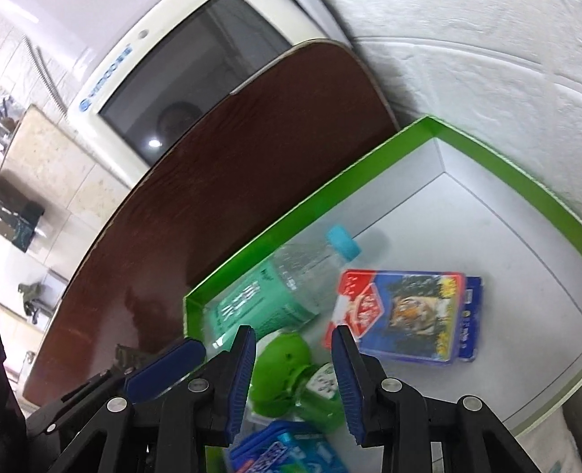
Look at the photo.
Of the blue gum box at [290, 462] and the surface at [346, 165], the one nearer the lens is the blue gum box at [290, 462].
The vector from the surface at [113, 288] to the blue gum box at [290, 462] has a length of twenty-two centimetres.
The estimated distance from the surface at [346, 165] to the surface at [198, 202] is twelve centimetres.
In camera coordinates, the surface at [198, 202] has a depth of twenty centimetres.
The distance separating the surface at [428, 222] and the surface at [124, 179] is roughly twenty-seven centimetres.
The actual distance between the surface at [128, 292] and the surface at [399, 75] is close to thirty-one centimetres.
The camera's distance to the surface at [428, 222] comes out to twenty-one centimetres.
